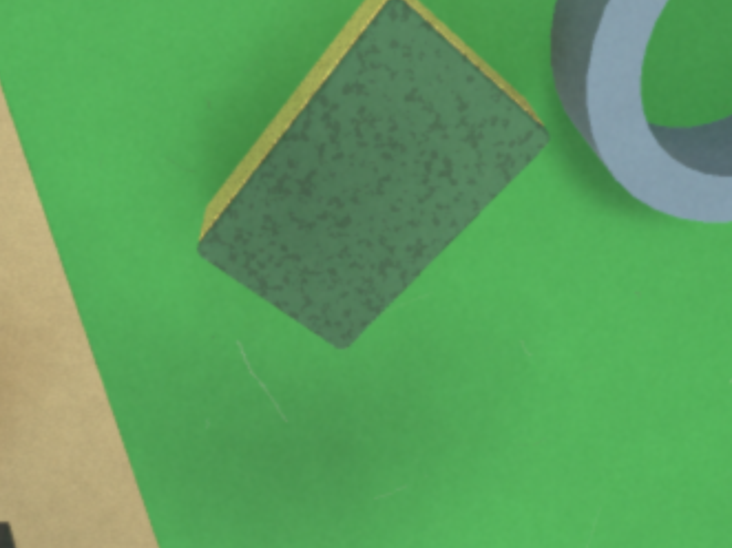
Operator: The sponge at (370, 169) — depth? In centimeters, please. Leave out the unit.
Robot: 29.0
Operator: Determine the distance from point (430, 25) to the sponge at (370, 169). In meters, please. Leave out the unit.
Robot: 0.048
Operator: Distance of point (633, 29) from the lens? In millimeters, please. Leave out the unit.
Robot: 264
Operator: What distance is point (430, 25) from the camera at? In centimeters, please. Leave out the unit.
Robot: 27.1
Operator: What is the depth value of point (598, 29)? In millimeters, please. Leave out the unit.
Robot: 264
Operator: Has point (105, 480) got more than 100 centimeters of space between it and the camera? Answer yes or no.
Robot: Yes.
